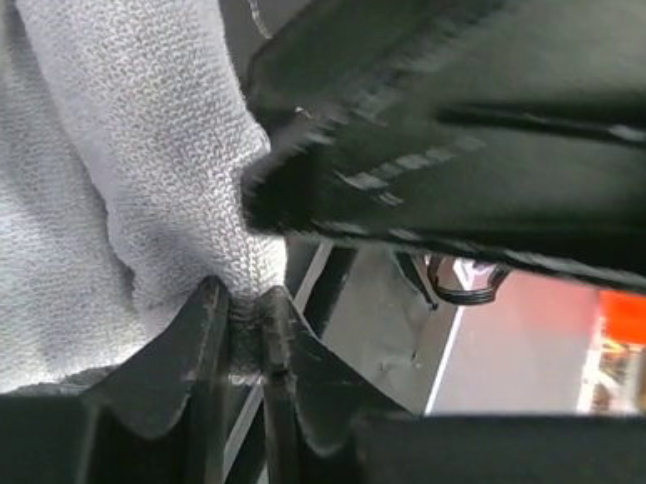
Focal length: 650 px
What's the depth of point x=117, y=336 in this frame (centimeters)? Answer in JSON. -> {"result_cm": 16.0}
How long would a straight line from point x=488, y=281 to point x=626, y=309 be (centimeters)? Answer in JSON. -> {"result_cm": 57.0}
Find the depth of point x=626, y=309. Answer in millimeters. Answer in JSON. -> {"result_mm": 882}
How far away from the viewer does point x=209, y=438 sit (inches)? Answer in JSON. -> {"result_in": 3.8}
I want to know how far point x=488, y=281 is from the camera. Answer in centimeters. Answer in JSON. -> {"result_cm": 39.7}
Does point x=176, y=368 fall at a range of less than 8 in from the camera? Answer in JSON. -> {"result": true}
